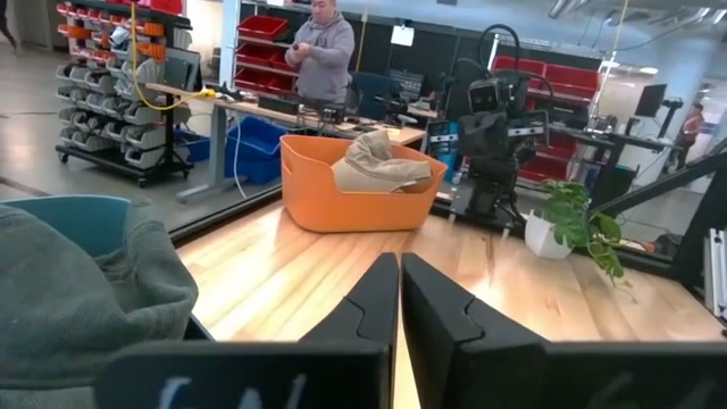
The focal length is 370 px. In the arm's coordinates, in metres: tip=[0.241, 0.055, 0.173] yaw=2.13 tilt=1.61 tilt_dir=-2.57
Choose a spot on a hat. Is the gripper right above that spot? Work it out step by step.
Hat: pixel (86, 306)
Spot straight below the gripper: below the picture
Error right in the picture ~ -0.119 m
Error up in the picture ~ 0.033 m
Picture right, in the arm's axes = (cos(yaw), sin(yaw)) = (cos(2.13), sin(2.13)) = (-0.531, 0.848)
Picture up, in the arm's axes = (-sin(yaw), cos(yaw)) = (-0.848, -0.531)
Move = error right * picture right + error up * picture up = -0.119 * (-0.531, 0.848) + 0.033 * (-0.848, -0.531) = (0.035, -0.118) m
Target = tip + move = (0.241, 0.055) + (0.035, -0.118) = (0.276, -0.063) m
Length of the move = sqrt(0.035**2 + (-0.118)**2) = 0.123 m
Lined up (within 0.02 m)? 0.123 >= 0.02, so no
